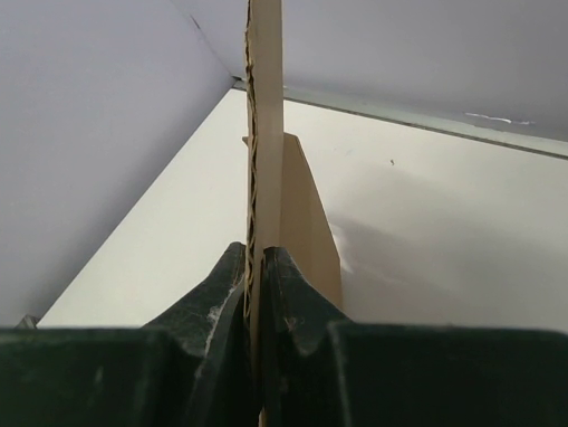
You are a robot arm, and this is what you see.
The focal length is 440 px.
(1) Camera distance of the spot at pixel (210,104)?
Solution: 42.6 in
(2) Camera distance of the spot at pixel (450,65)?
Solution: 23.2 in
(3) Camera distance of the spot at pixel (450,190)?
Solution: 23.8 in
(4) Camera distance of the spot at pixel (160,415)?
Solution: 1.3 in
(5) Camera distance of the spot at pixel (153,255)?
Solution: 33.5 in
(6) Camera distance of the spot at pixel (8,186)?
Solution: 33.5 in
